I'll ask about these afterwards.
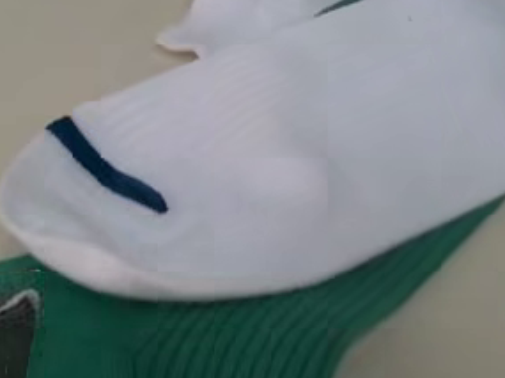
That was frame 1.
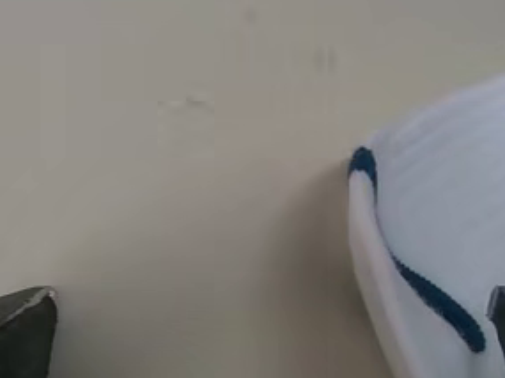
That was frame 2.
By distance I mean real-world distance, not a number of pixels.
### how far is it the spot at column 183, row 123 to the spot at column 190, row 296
Straight line: 3.1 centimeters.

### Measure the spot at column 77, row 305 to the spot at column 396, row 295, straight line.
Roughly 4.7 centimeters.

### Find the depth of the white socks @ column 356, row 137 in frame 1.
Somewhere near 20.7 centimeters.

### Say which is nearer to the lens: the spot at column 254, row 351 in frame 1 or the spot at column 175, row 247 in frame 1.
That's the spot at column 254, row 351 in frame 1.

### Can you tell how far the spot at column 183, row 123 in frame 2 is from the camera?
I'd estimate 12.2 centimeters.

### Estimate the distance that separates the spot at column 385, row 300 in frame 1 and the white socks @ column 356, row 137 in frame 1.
About 5.4 centimeters apart.

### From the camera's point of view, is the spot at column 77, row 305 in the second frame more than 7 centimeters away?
Yes.

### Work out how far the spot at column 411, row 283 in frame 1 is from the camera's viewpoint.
The depth is 17.8 centimeters.

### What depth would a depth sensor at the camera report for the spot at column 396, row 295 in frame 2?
10.3 centimeters from the camera.

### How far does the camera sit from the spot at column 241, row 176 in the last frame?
The spot at column 241, row 176 in the last frame sits about 12.0 centimeters away.

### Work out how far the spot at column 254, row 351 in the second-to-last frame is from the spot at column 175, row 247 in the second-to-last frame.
About 3.9 centimeters apart.

